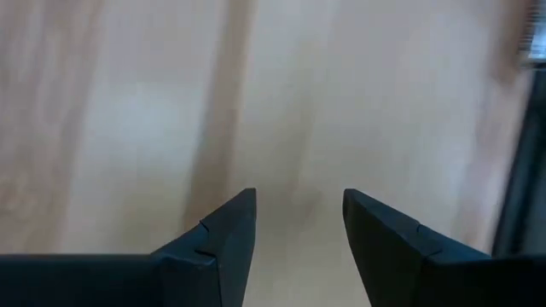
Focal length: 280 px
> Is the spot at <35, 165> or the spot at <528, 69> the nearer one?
the spot at <35, 165>
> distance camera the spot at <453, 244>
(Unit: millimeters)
around 64 millimetres
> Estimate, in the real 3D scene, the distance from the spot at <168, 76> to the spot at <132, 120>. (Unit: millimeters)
around 22 millimetres
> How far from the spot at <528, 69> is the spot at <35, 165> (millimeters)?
around 216 millimetres
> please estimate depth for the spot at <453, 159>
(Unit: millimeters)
around 127 millimetres
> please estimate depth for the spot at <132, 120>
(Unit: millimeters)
around 108 millimetres
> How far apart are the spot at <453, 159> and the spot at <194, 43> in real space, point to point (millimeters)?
around 125 millimetres
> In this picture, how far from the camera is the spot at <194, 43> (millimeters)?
around 109 millimetres
